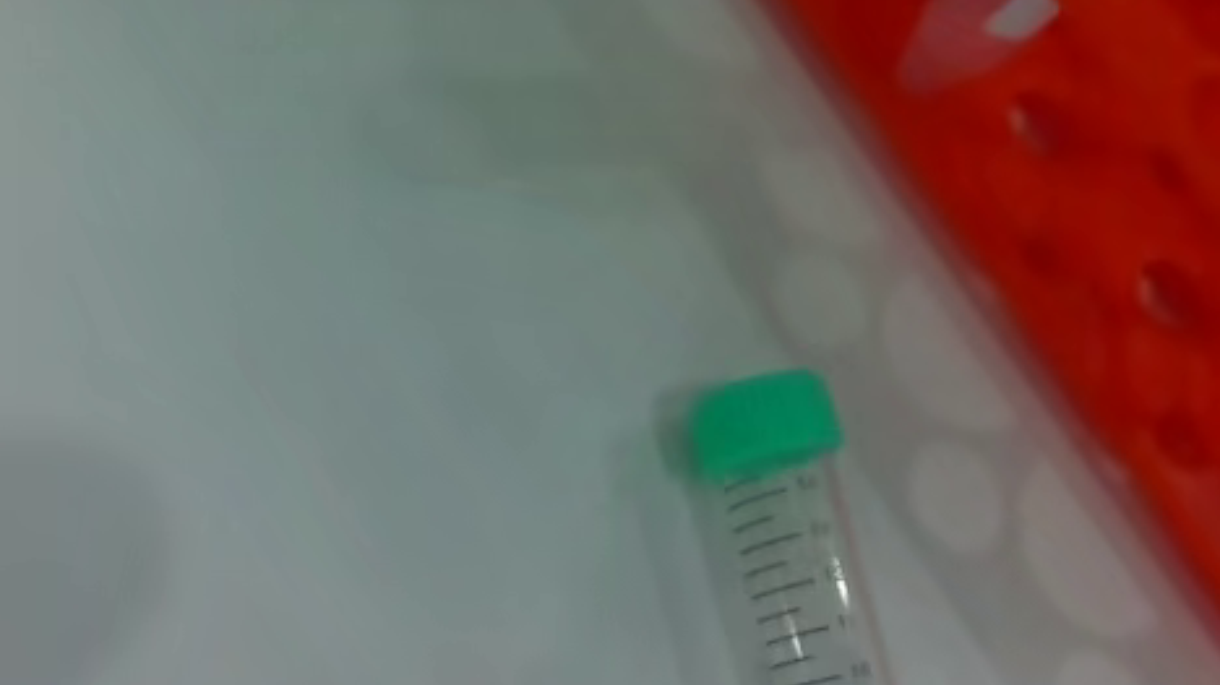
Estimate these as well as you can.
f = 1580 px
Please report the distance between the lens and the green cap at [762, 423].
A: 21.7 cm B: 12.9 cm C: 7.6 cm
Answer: A
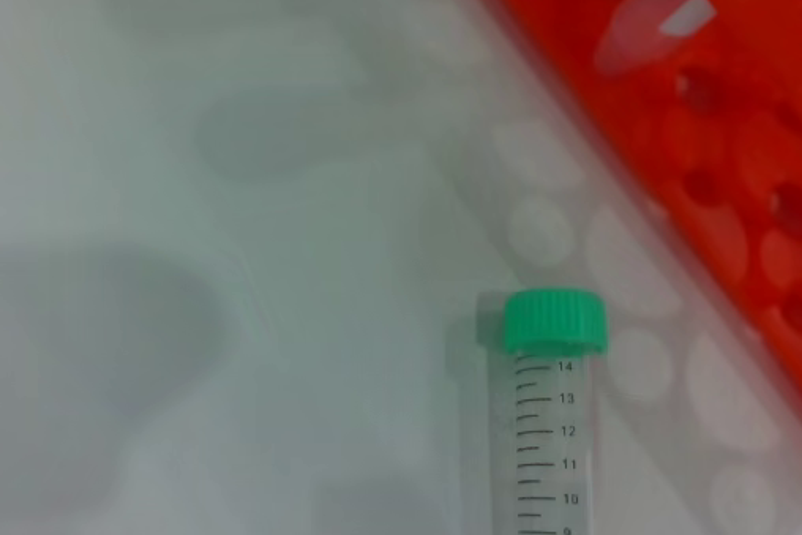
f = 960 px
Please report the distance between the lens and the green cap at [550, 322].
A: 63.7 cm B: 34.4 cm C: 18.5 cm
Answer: C
